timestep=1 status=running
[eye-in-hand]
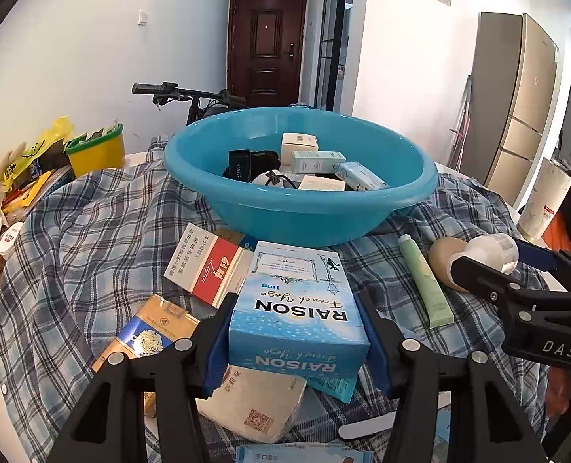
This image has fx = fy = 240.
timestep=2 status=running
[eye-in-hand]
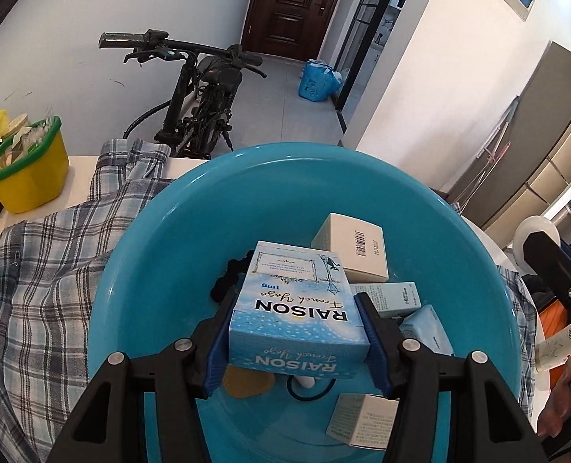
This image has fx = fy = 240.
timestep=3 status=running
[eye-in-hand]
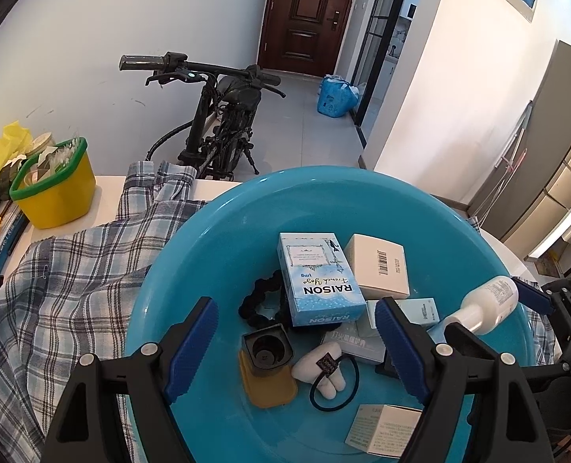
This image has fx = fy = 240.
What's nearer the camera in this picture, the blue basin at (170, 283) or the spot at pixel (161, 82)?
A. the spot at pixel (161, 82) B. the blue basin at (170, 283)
B
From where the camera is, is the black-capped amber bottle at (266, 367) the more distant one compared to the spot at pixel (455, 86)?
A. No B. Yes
A
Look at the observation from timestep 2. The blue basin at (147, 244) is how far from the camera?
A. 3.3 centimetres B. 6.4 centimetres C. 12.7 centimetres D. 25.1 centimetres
C
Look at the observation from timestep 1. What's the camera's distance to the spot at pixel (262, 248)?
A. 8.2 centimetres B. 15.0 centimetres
B
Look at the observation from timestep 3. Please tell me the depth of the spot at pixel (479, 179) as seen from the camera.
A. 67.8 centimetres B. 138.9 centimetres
B
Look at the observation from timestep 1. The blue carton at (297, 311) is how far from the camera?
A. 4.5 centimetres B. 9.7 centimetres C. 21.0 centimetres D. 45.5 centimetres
B
